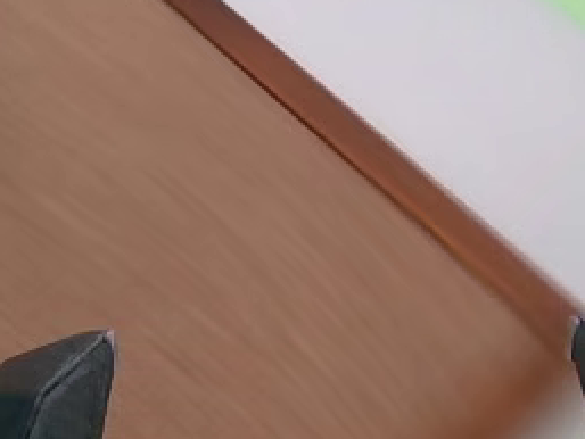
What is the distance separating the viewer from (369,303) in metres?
0.26

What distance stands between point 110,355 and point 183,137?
193 mm

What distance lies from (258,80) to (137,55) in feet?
0.14

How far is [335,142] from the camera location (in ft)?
1.01

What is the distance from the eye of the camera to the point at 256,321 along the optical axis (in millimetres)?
243

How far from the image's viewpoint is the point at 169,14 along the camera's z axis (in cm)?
33.3

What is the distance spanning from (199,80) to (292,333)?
0.11m

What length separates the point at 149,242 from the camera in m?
0.25

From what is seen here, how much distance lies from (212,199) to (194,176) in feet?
0.03

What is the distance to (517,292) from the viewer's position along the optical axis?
28.1 cm

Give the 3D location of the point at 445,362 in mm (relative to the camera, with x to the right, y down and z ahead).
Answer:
(43, 40, 253)

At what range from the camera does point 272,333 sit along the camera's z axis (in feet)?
0.79

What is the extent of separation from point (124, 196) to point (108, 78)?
0.183 feet

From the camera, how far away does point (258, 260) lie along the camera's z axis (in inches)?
10.26

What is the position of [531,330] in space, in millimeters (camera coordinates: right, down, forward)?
(72, 34, 272)

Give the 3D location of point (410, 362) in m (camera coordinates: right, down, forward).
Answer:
(0.033, 0.040, 0.249)

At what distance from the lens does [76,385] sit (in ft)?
0.28
